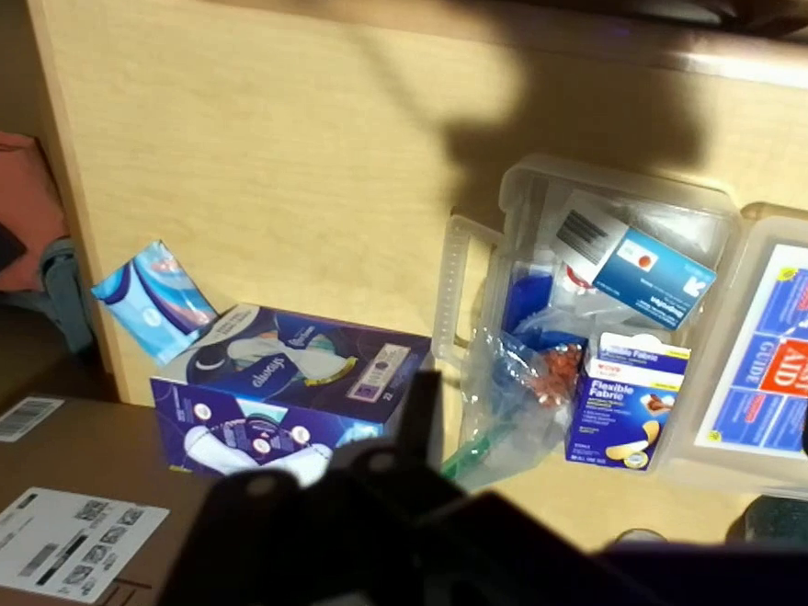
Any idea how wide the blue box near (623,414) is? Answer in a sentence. The real-world width of the blue box near (623,414) is close to 0.081 metres.
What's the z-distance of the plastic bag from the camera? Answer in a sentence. The distance from the camera to the plastic bag comes out to 0.553 metres.
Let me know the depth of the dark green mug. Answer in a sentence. The dark green mug appears at a camera distance of 0.612 metres.
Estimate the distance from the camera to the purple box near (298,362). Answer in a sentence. The image puts the purple box near (298,362) at a depth of 0.573 metres.
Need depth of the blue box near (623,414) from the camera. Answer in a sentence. The blue box near (623,414) is at a depth of 0.548 metres.
